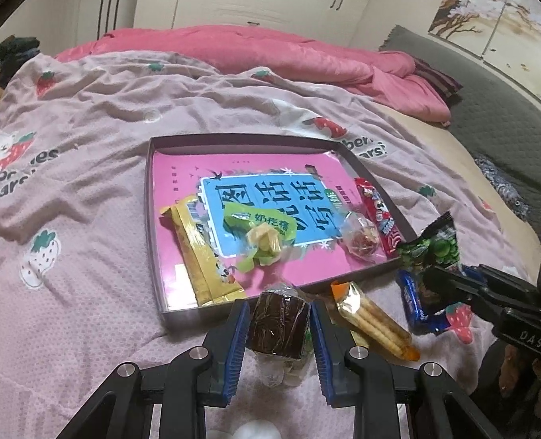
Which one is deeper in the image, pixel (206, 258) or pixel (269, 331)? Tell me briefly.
Pixel (206, 258).
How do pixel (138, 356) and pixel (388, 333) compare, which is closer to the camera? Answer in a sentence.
That's pixel (138, 356).
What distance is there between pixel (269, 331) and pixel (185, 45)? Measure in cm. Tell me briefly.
About 71.9 centimeters, straight-line.
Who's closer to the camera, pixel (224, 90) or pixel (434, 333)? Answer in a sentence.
Pixel (434, 333) is closest.
